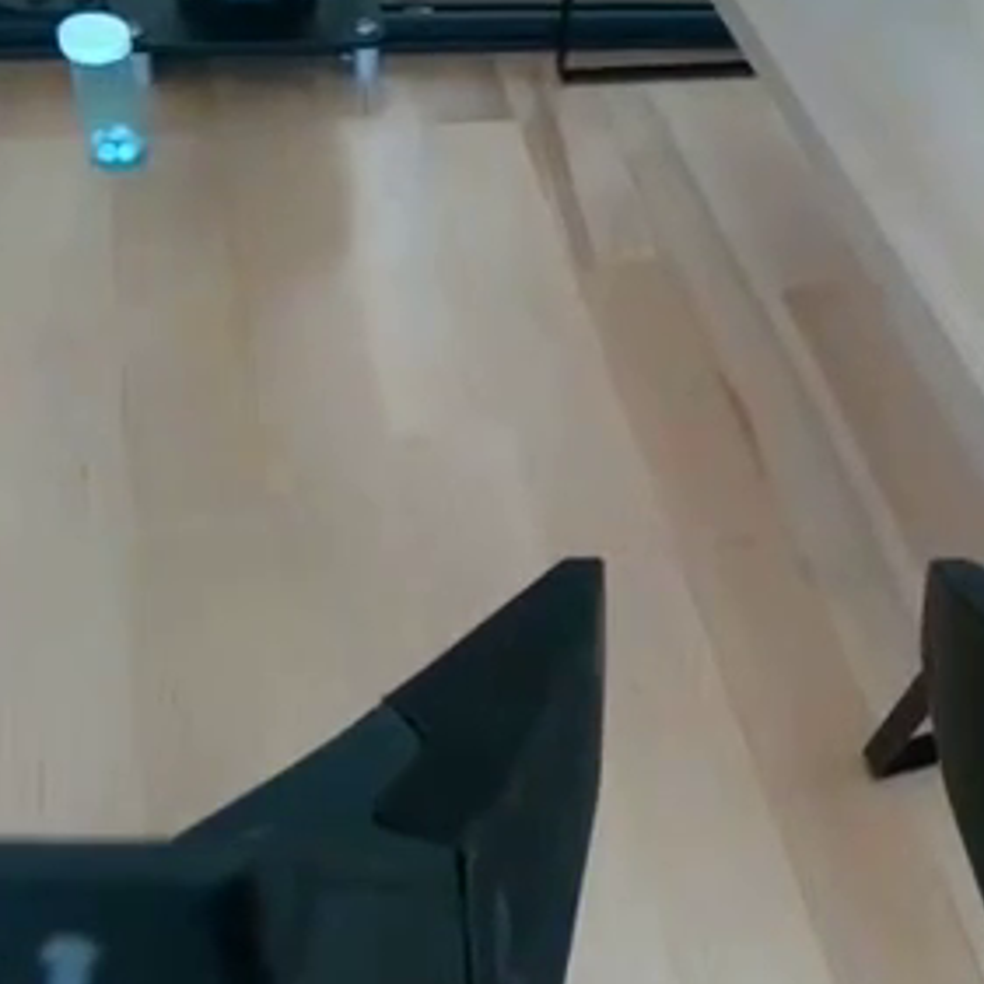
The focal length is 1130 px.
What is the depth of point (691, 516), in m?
0.440
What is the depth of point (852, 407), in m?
0.494
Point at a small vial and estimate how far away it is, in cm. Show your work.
Position in the image: (92, 33)
Edges: (88, 11), (130, 166)
Apparent span = sqrt((130 - 88)**2 + (166 - 11)**2) = 161 px
True span ~ 6.7 cm
Distance = focal length * true span / apparent span = 1130 * 6.7 / 161 = 47.0 cm
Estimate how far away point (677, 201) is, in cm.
55.9
